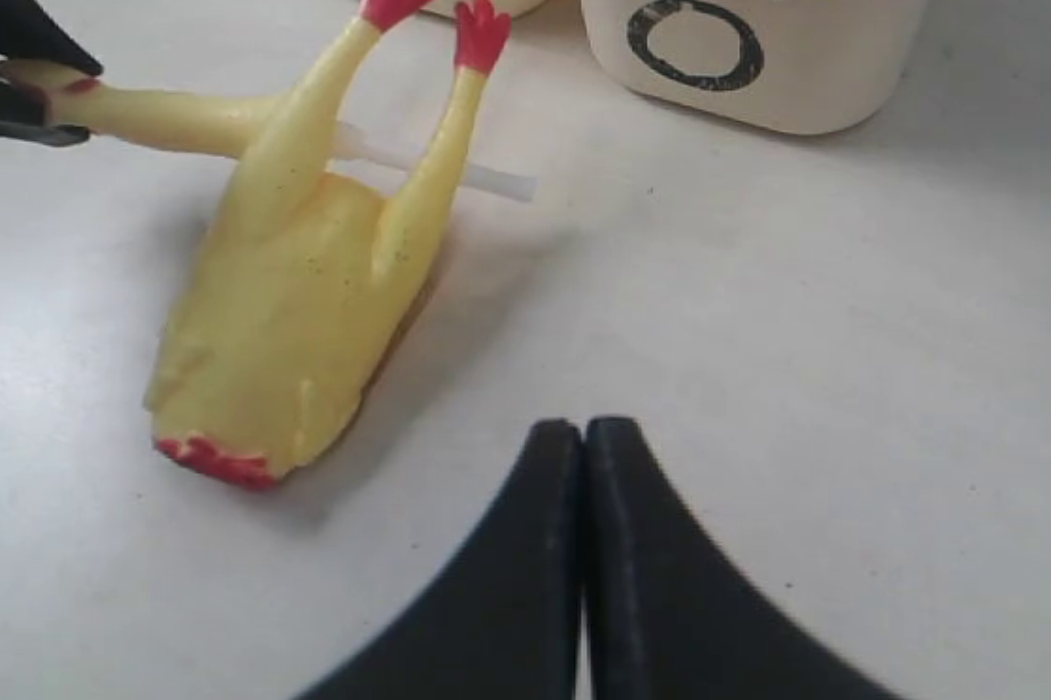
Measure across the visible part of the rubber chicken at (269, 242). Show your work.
True span ≈ 16.0 cm
Edge pixels: (196, 469), (336, 40)
Span in the image = sqrt((336 - 196)^2 + (469 - 40)^2) = 451 px
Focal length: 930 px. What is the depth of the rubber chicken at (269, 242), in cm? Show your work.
Distance from the camera = focal length * true span / span in the image = 930 * 16.0 / 451 = 33.0 cm
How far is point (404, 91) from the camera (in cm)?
48.8
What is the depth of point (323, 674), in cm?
33.5
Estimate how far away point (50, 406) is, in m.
0.41
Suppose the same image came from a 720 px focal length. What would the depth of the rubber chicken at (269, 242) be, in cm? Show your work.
Distance from the camera = focal length * true span / span in the image = 720 * 16.0 / 451 = 25.5 cm
